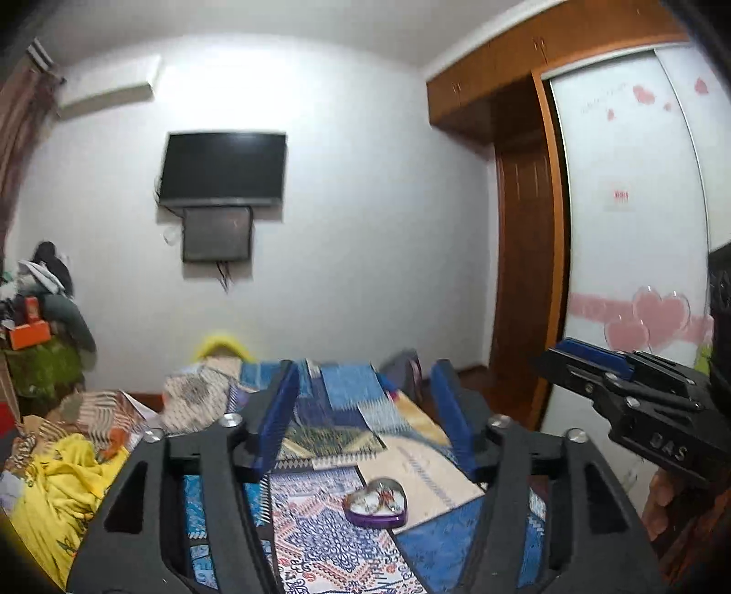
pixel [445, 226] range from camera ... 199.1 centimetres
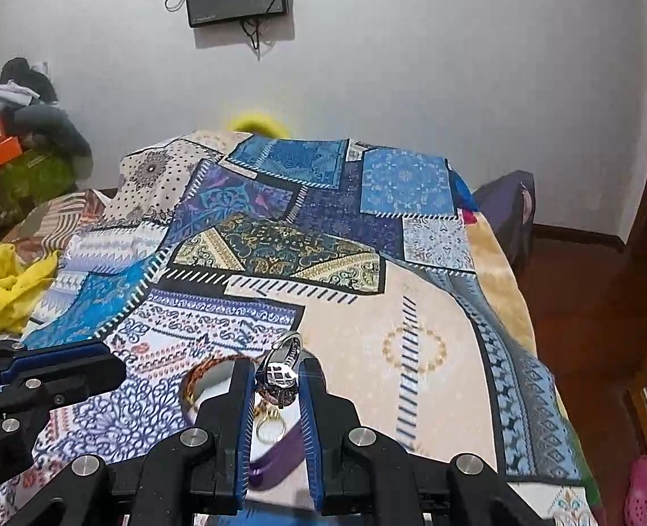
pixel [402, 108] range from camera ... 132.9 centimetres
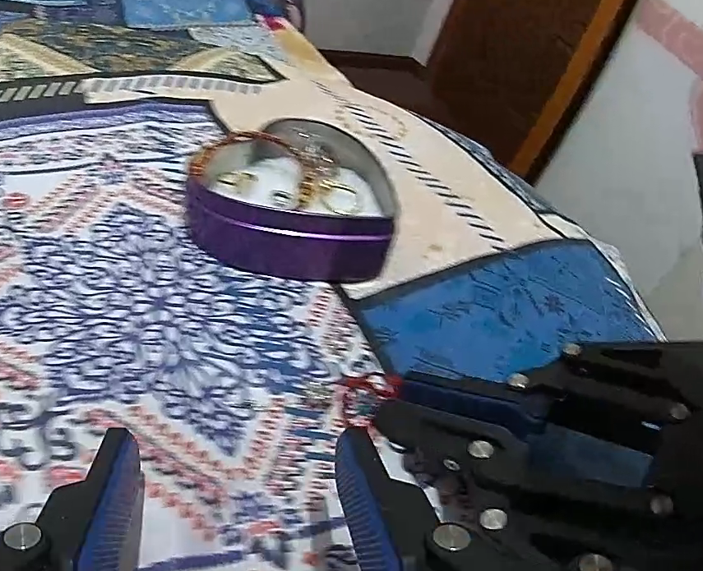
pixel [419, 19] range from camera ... 207.1 centimetres
